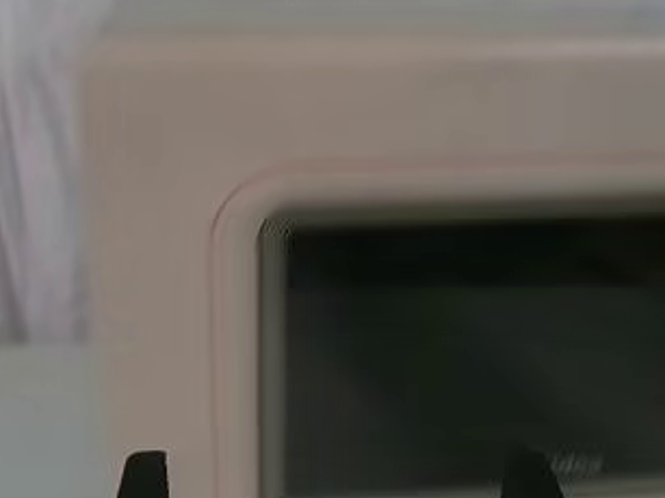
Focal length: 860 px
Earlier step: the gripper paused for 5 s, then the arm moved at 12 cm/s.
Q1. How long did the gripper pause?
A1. 5 s

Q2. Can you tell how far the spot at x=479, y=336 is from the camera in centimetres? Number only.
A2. 30.3

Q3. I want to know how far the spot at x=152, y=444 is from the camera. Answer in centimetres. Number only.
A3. 28.9

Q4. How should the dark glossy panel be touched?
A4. Gently, without scratching it

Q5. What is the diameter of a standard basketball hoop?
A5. About 46 cm (18 inches)

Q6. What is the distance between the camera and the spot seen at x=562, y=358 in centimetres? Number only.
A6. 31.3

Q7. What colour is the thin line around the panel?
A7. Reddish pink

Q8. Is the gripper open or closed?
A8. Open

